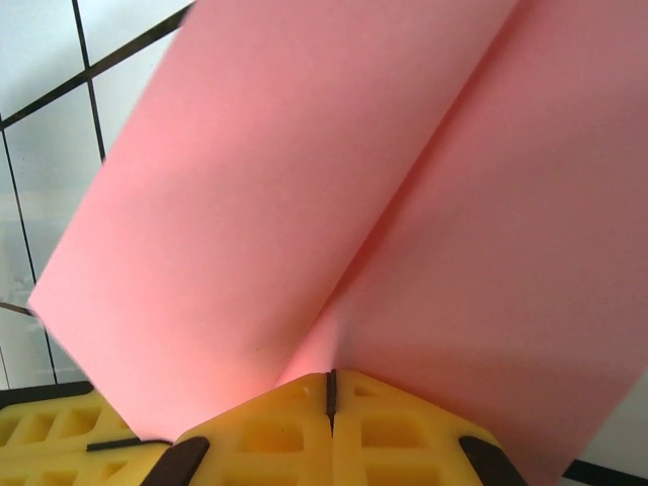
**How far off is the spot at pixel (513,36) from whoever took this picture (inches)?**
2.4 inches

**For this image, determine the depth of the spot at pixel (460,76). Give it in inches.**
2.6 inches

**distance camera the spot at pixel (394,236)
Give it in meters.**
0.077 meters

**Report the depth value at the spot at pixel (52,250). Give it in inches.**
7.4 inches

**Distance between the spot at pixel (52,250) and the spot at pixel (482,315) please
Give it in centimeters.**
19.7 centimeters

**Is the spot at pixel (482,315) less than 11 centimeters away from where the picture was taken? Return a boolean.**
true

